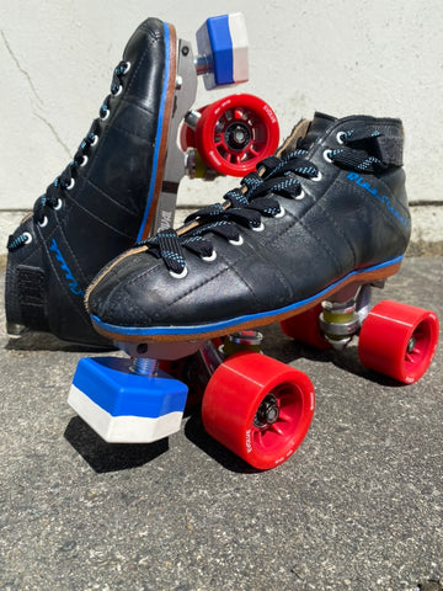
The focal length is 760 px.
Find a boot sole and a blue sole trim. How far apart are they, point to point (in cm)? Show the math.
Boot sole: at (249, 318), depth ≈ 57.9 cm
Blue sole trim: at (236, 320), depth ≈ 57.4 cm
Difference in the image plane ≈ 1.0 cm
Depth difference = 57.9 − 57.4 = 0.5 cm
Distance = √(difference in the image plane² + depth difference²) = √(1.0² + 0.5²) = 1.1 cm
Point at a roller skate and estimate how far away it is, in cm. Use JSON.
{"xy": [257, 283], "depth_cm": 57.8}
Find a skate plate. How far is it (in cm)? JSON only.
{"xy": [204, 133], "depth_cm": 72.7}
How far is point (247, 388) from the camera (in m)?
0.544
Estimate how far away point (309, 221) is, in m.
0.621
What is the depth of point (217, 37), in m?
0.716
